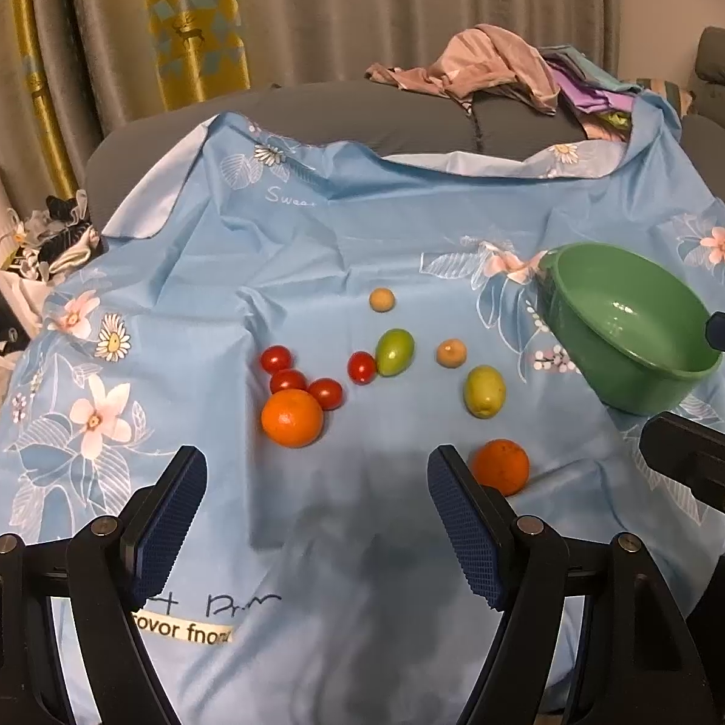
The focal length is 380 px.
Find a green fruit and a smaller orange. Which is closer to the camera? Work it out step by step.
Green fruit: pixel (394, 348), depth ~ 31.8 cm
Smaller orange: pixel (290, 413), depth ~ 26.8 cm
Comparison: 26.8 < 31.8
Closer to the camera: smaller orange
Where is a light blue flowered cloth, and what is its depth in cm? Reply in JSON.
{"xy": [317, 597], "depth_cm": 18.6}
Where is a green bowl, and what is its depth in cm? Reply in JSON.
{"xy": [624, 317], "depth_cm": 33.1}
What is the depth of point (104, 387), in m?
0.335
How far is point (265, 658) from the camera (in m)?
0.165
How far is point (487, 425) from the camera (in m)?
0.278
